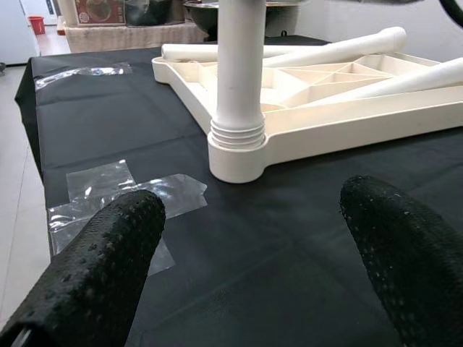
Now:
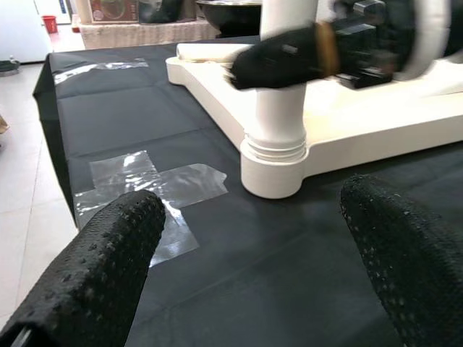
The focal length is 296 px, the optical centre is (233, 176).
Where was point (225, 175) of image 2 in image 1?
[205, 185]
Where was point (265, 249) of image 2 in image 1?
[243, 266]
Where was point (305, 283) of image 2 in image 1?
[283, 302]
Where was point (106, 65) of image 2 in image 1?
[89, 70]
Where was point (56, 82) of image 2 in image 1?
[37, 88]
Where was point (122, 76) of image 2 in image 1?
[106, 81]
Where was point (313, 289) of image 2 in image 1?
[291, 309]
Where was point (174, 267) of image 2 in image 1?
[148, 287]
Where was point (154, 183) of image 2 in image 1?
hidden
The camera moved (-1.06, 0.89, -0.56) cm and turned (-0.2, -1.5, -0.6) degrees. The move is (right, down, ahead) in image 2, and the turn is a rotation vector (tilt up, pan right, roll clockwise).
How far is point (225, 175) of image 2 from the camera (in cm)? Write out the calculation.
Match in image 1: (205, 185)
Lens distortion: small
With the camera's turn undone = (205, 185) rotated by (0.2, 1.5, 0.6) degrees = (213, 184)
Disparity in x = 213 − 225 = -12 px
Pixels from centre = 213 − 233 = -20 px
Depth = (focal length × move right − pixels from centre × move ahead) ÷ disparity = (296 × (-1.06) − (-20) × (-0.56)) ÷ (-12) = (-313.76 − 11.2) ÷ (-12) = -324.96 ÷ (-12) = 27.1 cm
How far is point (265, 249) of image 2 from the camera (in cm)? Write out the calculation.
Match in image 1: (243, 266)
Lens distortion: small
With the camera's turn undone = (243, 266) rotated by (0.2, 1.5, 0.6) degrees = (250, 265)
Disparity in y = 265 − 249 = 16 px
Pixels from centre = 265 − 176 = 89 px
Depth = (focal length × move down − pixels from centre × move ahead) ÷ disparity = (296 × 0.89 − 89 × (-0.56)) ÷ 16 = (263.44 − (-49.84)) ÷ 16 = 313.28 ÷ 16 = 19.6 cm
